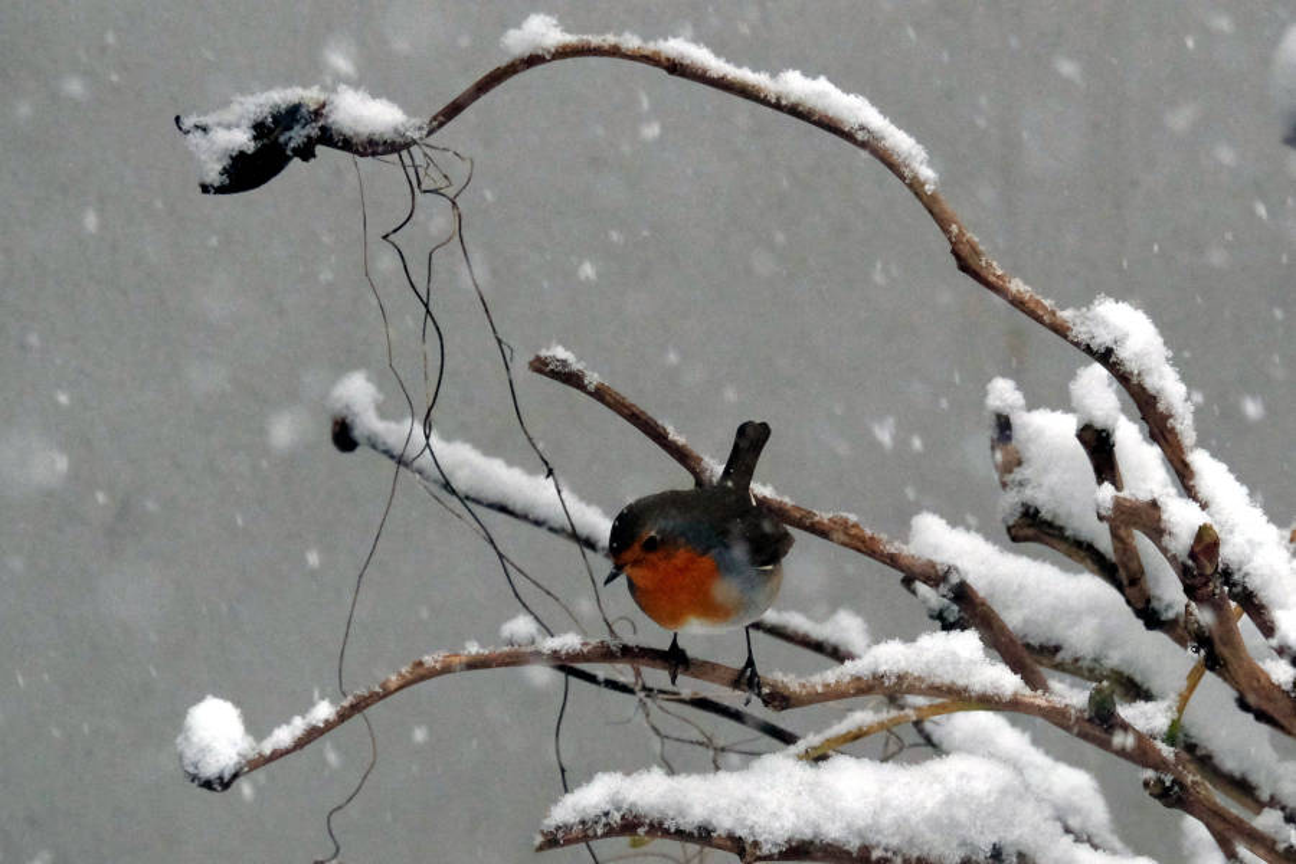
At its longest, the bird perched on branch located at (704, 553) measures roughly 153 mm.
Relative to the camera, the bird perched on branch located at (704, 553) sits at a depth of 1059 mm.
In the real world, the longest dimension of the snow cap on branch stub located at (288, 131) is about 97 mm.
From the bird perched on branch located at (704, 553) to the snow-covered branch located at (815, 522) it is 125 mm.
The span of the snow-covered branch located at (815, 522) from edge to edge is 10 mm.
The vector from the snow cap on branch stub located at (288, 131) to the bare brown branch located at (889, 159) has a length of 264 mm.
